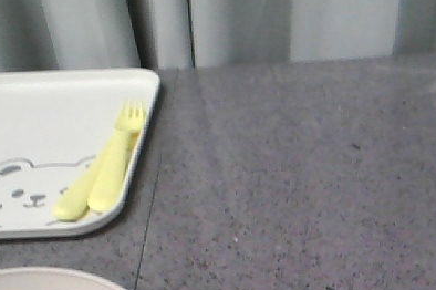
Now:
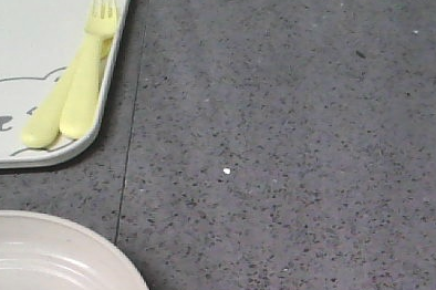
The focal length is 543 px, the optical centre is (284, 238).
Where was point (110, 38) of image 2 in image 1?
[136, 132]
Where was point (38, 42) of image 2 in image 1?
[72, 137]
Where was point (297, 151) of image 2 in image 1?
[299, 222]
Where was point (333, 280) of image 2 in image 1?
out of view
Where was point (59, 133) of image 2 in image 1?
[87, 208]
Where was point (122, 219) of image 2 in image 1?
[140, 279]
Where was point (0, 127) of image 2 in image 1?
[34, 204]
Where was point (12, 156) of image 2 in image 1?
[44, 226]
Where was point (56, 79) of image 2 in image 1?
[87, 165]
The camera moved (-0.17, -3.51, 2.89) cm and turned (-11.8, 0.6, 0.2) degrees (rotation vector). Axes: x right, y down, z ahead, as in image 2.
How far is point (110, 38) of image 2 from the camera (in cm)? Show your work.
In image 1: (136, 132)
Lens distortion: small
With the camera's turn undone = (136, 132) rotated by (11.8, -0.6, -0.2) degrees = (119, 9)
Shift in y = 9 − 38 = -29 px
Pixels from centre = 9 − 238 = -229 px
Depth = (focal length × move down − pixels from centre × move ahead) ÷ shift = (543 × (-3.51) − (-229) × 2.89) ÷ (-29) = (-1905.93 − (-661.81)) ÷ (-29) = -1244.12 ÷ (-29) = 42.9 cm
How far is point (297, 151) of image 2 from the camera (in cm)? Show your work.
In image 1: (299, 222)
Lens distortion: small
With the camera's turn undone = (299, 222) rotated by (11.8, -0.6, -0.2) degrees = (293, 108)
Shift in y = 108 − 151 = -43 px
Pixels from centre = 108 − 238 = -130 px
Depth = (focal length × move down − pixels from centre × move ahead) ÷ shift = (543 × (-3.51) − (-130) × 2.89) ÷ (-43) = (-1905.93 − (-375.7)) ÷ (-43) = -1530.23 ÷ (-43) = 35.6 cm
